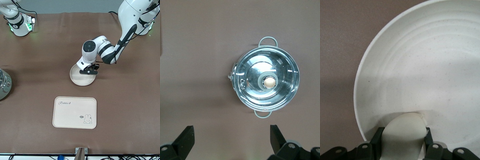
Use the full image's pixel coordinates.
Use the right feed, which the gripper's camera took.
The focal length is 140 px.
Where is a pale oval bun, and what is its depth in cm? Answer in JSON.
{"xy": [403, 142], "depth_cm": 12.8}
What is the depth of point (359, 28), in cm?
14.9
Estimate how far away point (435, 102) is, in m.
0.159
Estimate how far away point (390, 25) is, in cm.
11.5
